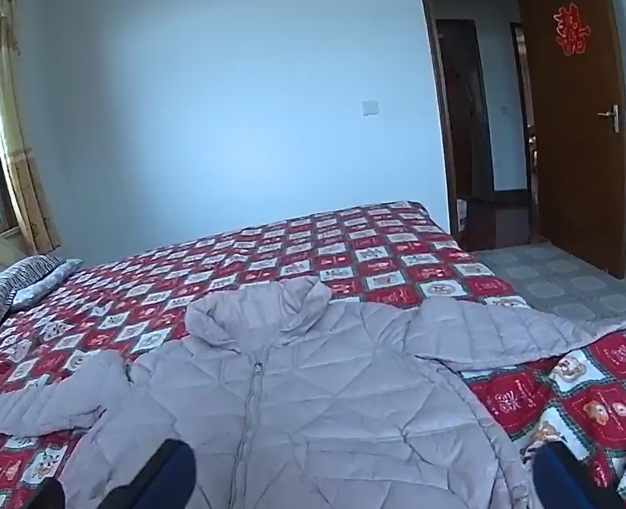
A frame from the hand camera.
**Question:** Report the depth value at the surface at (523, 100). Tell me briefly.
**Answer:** About 12 feet from the camera.

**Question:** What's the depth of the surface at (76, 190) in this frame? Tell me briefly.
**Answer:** 8 feet, roughly.

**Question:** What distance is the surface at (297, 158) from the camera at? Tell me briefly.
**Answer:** Maybe 8 feet.

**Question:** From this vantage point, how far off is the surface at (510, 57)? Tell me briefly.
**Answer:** It's roughly 12 feet from the lens.

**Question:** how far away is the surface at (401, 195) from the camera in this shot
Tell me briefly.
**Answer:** About 8 feet from the camera.

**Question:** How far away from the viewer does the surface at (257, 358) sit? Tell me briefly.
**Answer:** 2 feet, roughly.

